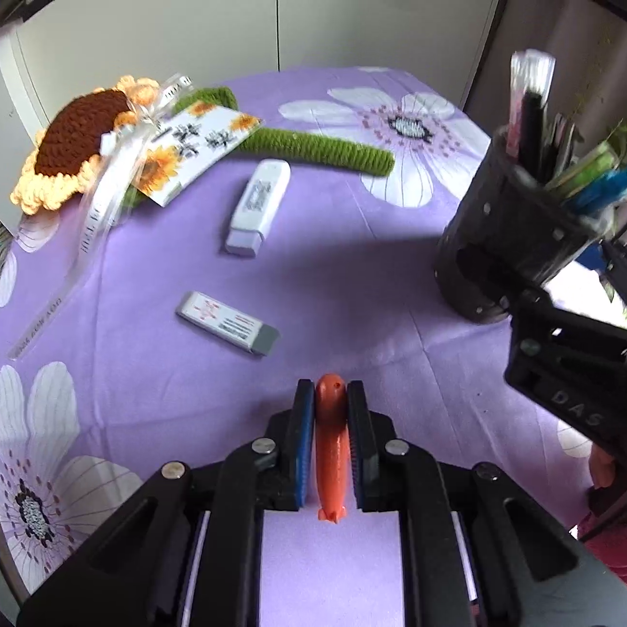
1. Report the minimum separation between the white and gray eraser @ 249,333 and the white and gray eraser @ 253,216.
~33 mm
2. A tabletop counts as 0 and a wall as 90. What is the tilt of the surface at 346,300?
~0 deg
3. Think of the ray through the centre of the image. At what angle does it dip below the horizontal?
~65 deg
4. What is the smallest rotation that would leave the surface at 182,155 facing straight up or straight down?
~7 deg
